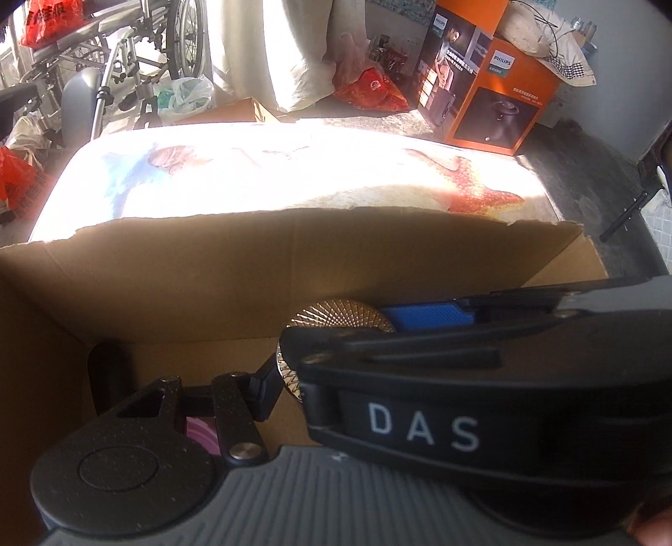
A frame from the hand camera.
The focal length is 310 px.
Of the spot at <410, 99> and the spot at <426, 65>, the shallower in depth is the spot at <426, 65>.
From where the picture was taken, the spot at <555, 257> is about 16.4 cm away.
The spot at <547, 110> is at a depth of 145.9 cm.
